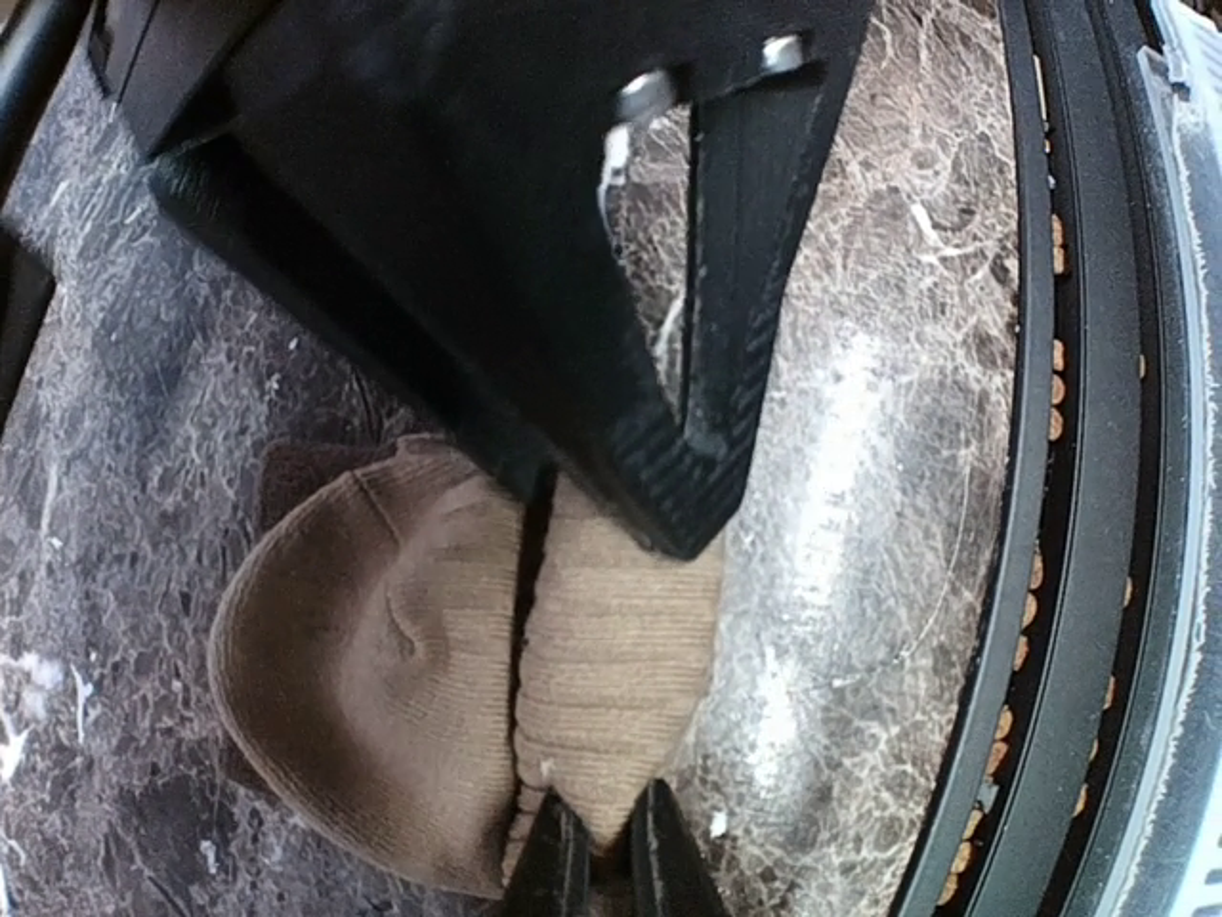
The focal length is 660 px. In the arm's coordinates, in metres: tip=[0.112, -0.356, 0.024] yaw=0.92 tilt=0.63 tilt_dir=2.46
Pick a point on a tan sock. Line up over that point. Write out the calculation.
Tan sock: pixel (358, 650)
Spot straight below the gripper: (606, 772)
Error right in the picture: about -0.042 m
Error up in the picture: about 0.022 m
Picture right, in the arm's axes = (cos(yaw), sin(yaw)) = (cos(0.92), sin(0.92)) = (0.606, 0.796)
Picture up, in the arm's axes = (-sin(yaw), cos(yaw)) = (-0.796, 0.606)
Move = error right * picture right + error up * picture up = -0.042 * (0.606, 0.796) + 0.022 * (-0.796, 0.606) = (-0.043, -0.020) m
Goal = tip + move = (0.112, -0.356) + (-0.043, -0.020) = (0.069, -0.376) m
Distance to move = sqrt((-0.043)^2 + (-0.020)^2) = 0.047 m
Lined up before moving (within 0.02 m)? 0.047 >= 0.02, so no
